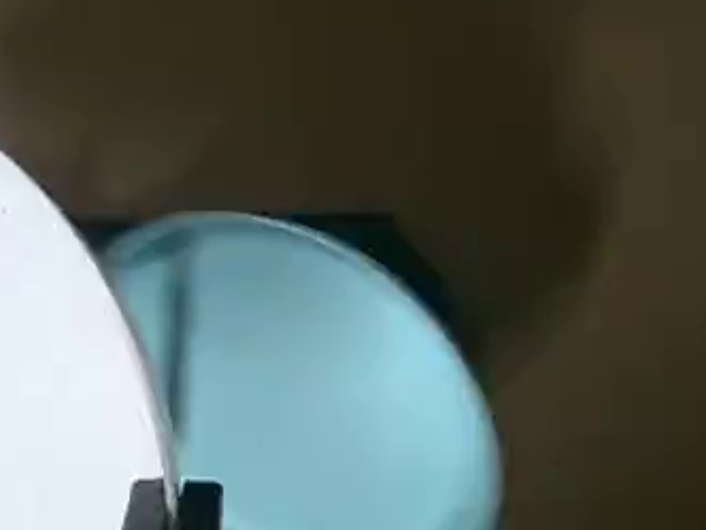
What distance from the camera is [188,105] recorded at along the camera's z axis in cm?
33.3

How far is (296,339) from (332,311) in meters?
0.024

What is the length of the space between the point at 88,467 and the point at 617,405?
40.4cm

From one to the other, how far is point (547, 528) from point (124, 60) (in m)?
0.396

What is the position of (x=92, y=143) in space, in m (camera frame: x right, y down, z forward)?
(-0.108, -0.050, 0.328)

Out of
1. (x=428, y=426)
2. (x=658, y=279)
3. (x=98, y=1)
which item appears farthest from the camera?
(x=658, y=279)

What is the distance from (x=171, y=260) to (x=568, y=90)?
19.6 centimetres

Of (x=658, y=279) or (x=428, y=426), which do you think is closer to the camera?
(x=428, y=426)

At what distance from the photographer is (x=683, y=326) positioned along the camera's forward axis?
0.490m

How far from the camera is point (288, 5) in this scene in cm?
32.6

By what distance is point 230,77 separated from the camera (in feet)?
1.093

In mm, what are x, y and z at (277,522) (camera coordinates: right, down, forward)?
(-36, 118, 381)

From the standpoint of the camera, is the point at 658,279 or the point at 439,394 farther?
the point at 658,279

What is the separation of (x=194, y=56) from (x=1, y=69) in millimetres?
76

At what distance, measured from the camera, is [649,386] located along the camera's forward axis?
0.506m

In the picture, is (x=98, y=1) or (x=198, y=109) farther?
(x=198, y=109)

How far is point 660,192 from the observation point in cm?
43.6

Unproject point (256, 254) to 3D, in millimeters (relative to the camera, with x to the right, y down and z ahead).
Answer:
(-39, -4, 329)

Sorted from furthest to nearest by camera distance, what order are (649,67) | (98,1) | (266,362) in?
(649,67) > (266,362) > (98,1)

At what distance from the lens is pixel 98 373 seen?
0.156 meters

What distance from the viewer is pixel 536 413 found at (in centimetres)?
48.9

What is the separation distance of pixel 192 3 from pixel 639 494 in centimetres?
42.0

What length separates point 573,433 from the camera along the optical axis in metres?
0.507
